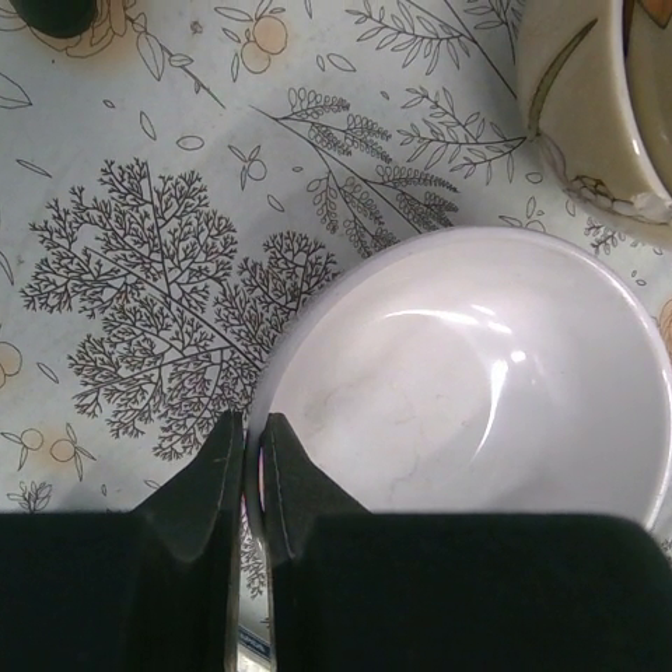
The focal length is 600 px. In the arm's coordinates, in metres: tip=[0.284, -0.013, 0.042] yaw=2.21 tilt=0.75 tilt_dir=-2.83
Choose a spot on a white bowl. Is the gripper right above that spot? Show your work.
White bowl: at (468, 371)
Spot straight below the gripper: (227, 386)
Gap right in the image ≈ 0.065 m
Gap up in the image ≈ 0.007 m
Image right, in the arm's axes = (cos(yaw), sin(yaw)) = (cos(2.21), sin(2.21)) = (-0.597, 0.803)
Image up, in the arm's axes = (-sin(yaw), cos(yaw)) = (-0.803, -0.597)
Move = gap right × image right + gap up × image up = 0.065 × (-0.597, 0.803) + 0.007 × (-0.803, -0.597) = (-0.044, 0.048) m
Target = tip + move = (0.284, -0.013) + (-0.044, 0.048) = (0.240, 0.035) m
Length of the move = √((-0.044)² + 0.048²) = 0.065 m
Lined up (within 0.02 m)? 0.065 ≥ 0.02, so no
